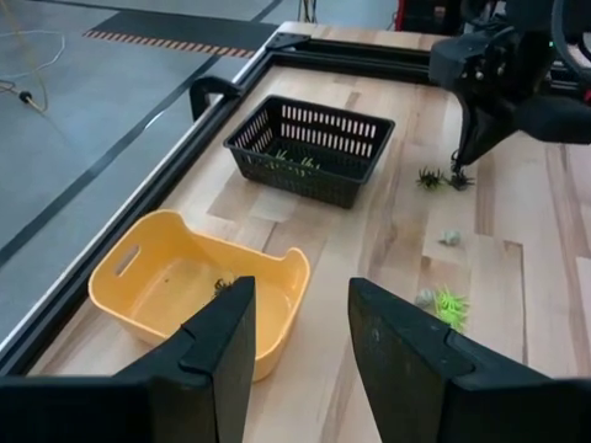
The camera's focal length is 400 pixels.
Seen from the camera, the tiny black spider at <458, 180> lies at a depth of 43.5 centimeters.
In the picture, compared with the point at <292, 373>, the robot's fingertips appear higher.
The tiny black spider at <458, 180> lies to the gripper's right.
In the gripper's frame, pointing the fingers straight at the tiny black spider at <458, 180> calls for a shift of 19.9 centimeters to the right and 4.7 centimeters down.
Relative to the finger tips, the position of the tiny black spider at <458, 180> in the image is higher.
